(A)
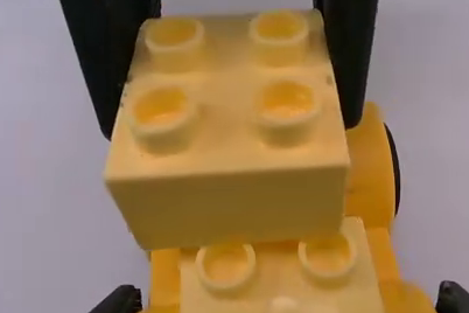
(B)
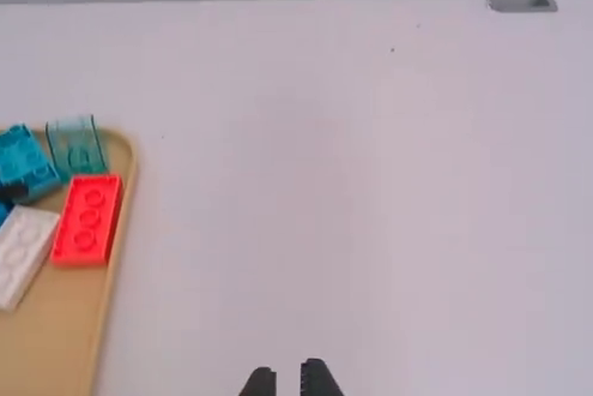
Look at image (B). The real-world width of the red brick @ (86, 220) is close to four centimetres.
